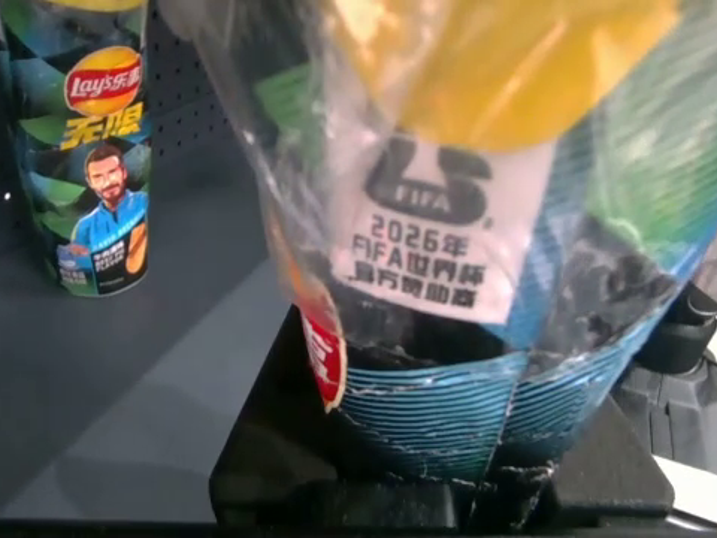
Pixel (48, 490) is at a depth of 246 mm.
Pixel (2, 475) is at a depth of 247 mm.
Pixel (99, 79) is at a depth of 267 mm.
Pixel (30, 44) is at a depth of 241 mm.
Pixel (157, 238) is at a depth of 415 mm.
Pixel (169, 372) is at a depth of 317 mm.
